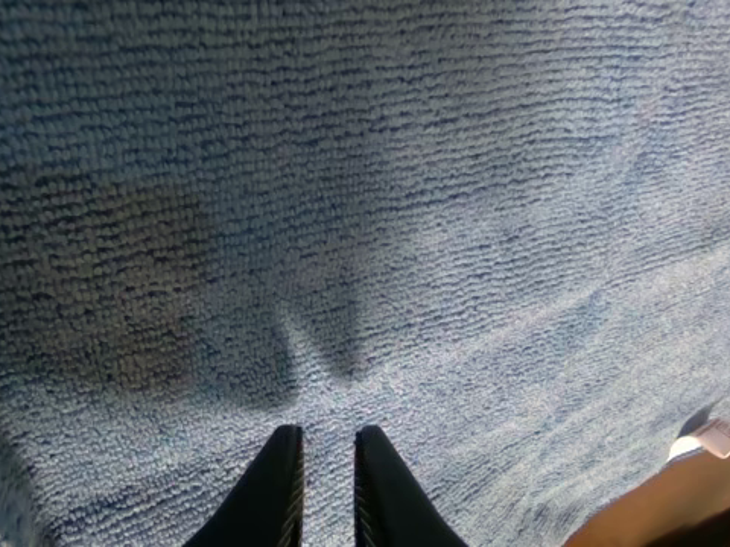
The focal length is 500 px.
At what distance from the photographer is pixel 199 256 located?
0.075m

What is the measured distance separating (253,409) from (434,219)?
5.1cm

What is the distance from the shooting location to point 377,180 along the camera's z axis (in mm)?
86

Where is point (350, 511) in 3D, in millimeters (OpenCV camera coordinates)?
(-4, 61, 126)

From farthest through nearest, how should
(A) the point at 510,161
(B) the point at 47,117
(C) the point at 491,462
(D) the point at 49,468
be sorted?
(C) the point at 491,462 → (A) the point at 510,161 → (D) the point at 49,468 → (B) the point at 47,117

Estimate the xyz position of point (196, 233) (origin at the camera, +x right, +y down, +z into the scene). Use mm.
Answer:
(-26, -6, 74)

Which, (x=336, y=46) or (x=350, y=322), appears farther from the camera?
(x=350, y=322)

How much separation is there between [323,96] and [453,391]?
82mm

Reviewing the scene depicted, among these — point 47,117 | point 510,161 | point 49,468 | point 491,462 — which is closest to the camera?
point 47,117

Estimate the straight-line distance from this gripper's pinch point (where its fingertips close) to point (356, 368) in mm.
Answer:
19

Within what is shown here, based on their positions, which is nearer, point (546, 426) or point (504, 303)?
point (504, 303)

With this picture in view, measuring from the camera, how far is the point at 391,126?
3.24 inches

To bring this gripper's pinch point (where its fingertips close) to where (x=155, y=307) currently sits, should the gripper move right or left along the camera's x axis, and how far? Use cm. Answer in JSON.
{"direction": "left", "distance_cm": 2.4}

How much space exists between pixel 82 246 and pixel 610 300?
0.436ft

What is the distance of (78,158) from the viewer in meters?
0.061

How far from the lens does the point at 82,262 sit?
2.63 inches

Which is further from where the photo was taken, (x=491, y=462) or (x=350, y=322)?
(x=491, y=462)

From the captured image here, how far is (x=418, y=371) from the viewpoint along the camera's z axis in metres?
0.116

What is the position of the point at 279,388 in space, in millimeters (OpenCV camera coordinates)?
(-17, 23, 96)

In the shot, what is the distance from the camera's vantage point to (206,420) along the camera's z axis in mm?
90

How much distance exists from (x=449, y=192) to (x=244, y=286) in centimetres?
4.2

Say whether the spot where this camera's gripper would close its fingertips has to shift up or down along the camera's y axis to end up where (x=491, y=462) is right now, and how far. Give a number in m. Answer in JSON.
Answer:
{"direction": "down", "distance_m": 0.023}

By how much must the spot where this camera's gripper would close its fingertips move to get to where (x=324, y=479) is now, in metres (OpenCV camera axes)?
(-0.001, 0.015, 0.021)

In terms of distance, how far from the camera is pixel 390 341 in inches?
4.18

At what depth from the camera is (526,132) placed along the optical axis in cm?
9.8

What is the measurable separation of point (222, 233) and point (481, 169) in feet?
0.167

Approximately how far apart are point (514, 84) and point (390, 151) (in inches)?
1.07
